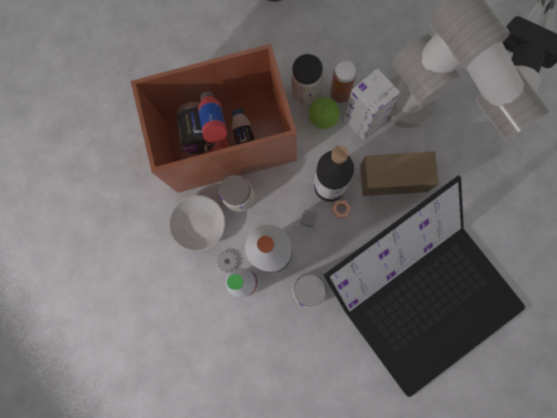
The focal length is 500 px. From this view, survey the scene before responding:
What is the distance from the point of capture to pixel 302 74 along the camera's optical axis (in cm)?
109.9

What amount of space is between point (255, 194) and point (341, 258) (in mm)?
255

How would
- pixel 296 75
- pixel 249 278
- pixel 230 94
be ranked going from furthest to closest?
pixel 230 94 > pixel 296 75 > pixel 249 278

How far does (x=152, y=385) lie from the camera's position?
3.761 ft

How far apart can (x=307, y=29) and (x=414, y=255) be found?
62.5 centimetres

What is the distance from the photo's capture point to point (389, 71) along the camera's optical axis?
1.241 m

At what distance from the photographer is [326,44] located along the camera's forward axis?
1.258m

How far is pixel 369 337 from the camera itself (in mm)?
1133

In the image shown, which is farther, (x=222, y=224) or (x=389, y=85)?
(x=222, y=224)

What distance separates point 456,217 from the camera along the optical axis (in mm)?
1105

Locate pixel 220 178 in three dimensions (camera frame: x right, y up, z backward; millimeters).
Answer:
(-139, 72, -1187)

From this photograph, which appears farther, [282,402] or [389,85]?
[282,402]

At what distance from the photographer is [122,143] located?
1.238m

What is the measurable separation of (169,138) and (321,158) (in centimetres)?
42.3

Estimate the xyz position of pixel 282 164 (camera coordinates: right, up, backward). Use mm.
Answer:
(9, 108, -1213)

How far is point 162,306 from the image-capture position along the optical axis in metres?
1.173

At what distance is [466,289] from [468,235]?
0.123 metres

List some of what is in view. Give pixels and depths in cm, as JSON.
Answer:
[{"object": "laptop", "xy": [423, 291], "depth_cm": 114.3}, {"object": "block", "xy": [308, 218], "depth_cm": 115.9}, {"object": "bottle", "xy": [211, 118], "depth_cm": 102.3}, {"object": "can", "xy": [342, 80], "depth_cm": 110.3}]
